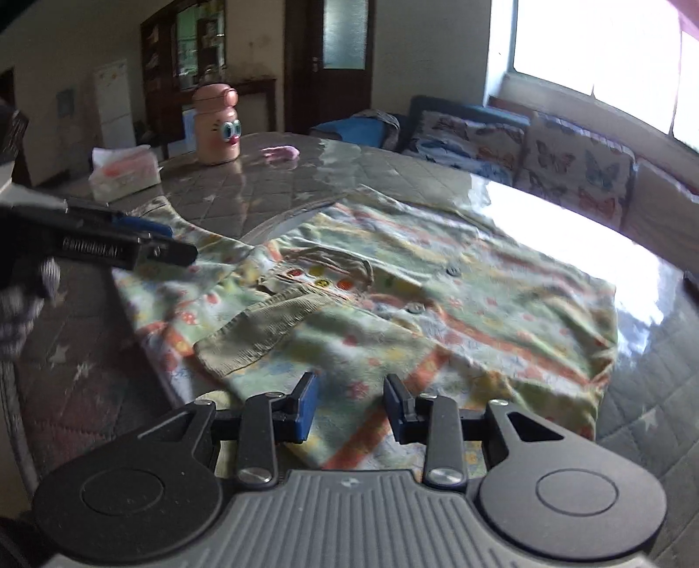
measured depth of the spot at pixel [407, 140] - 66.6in
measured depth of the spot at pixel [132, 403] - 6.6in
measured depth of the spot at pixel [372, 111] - 65.5in
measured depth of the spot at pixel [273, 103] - 95.6in
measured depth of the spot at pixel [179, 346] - 7.5in
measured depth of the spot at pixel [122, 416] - 6.2in
